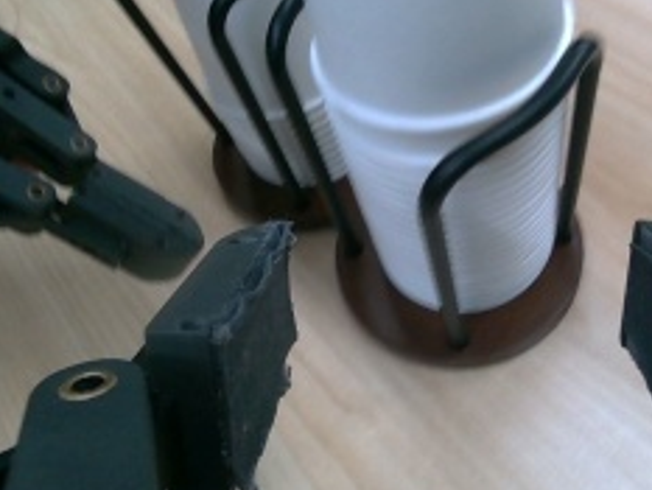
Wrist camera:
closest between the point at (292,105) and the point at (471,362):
the point at (292,105)
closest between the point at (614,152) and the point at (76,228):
the point at (76,228)
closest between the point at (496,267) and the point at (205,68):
the point at (496,267)
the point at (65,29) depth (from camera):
17.5 inches
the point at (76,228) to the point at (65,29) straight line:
12.0 inches
